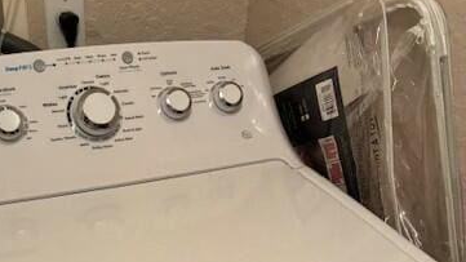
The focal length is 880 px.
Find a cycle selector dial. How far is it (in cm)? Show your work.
Pixel: (96, 114)
Edge pixels: (84, 90), (107, 137)
Apparent size = √((107 − 84)² + (137 − 90)²) = 52 px
Real size ≈ 7.9 cm
Distance = focal length × real size / apparent size = 880 × 7.9 / 52 = 133.7 cm
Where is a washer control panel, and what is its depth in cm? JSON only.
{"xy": [60, 123], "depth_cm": 133.1}
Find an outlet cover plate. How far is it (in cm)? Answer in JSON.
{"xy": [62, 4], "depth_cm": 160.1}
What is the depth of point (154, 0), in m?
1.680
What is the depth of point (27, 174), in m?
1.302
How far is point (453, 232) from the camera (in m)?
1.316
